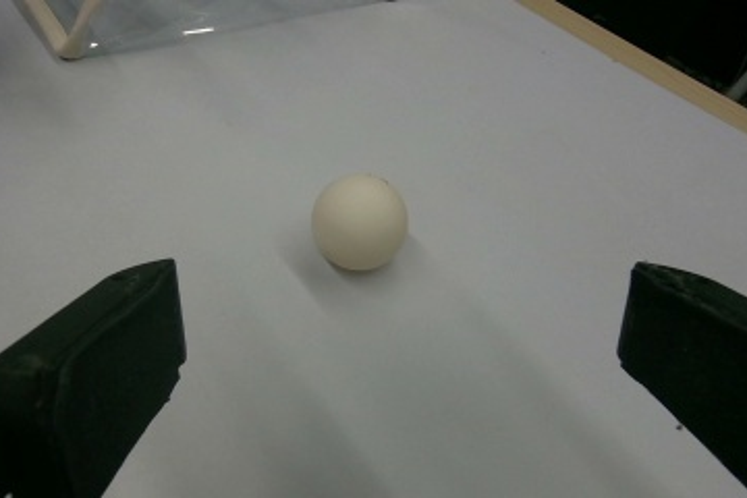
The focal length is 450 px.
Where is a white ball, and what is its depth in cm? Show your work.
Position in the image: (360, 220)
Edge pixels: (360, 175), (360, 272)
Size in pixels = 272 - 175 = 97 px
Physical size ~ 3.9 cm
Depth = focal length * physical size / size in pixels = 450 * 3.9 / 97 = 18.1 cm
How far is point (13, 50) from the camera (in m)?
0.26
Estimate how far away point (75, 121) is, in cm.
22.8
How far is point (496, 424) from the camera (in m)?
0.16
